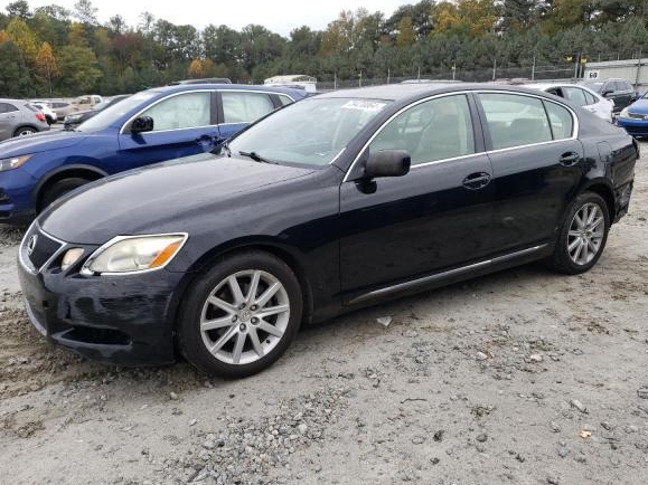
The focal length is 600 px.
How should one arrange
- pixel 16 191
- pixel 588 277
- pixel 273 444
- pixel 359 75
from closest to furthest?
1. pixel 273 444
2. pixel 588 277
3. pixel 16 191
4. pixel 359 75

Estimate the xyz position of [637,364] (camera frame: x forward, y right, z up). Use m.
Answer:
(3.52, 1.84, -0.72)

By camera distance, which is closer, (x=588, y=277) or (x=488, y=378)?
(x=488, y=378)

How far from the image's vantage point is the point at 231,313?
3.23 meters

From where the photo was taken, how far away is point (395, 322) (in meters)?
4.14

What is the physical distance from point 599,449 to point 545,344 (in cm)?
110

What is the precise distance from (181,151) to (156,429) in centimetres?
455

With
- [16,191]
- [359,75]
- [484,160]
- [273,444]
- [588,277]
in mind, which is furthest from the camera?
[359,75]

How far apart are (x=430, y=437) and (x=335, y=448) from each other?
46 centimetres

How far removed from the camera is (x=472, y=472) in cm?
259

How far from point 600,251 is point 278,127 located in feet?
9.70

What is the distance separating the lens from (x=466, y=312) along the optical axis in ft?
14.1

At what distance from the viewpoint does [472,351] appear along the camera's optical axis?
3.69m

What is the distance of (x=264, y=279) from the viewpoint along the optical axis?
10.9 ft

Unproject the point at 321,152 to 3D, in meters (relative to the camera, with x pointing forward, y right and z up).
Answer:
(3.87, -0.01, 0.58)

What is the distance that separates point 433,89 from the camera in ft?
14.0

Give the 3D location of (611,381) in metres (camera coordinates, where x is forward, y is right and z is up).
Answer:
(3.33, 1.59, -0.77)

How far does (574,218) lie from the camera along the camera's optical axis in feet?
15.8

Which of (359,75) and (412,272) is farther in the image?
(359,75)

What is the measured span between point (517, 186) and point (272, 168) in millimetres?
1814

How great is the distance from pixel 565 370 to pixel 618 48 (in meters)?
65.4

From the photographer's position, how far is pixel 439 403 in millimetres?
3113

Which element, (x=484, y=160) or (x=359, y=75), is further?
(x=359, y=75)
